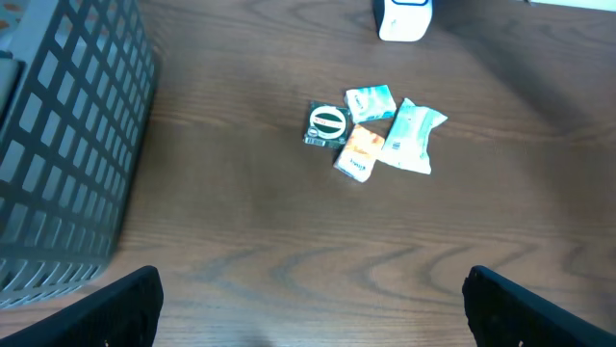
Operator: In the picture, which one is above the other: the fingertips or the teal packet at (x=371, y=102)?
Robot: The teal packet at (x=371, y=102) appears above the fingertips in the picture.
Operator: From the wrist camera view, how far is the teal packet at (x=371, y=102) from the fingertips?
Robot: Looks like 43.7 cm.
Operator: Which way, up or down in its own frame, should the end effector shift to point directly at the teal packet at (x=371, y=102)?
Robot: It's down.
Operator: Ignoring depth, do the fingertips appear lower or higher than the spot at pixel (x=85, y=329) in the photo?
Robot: In the photo, the fingertips appear higher than the spot at pixel (x=85, y=329).
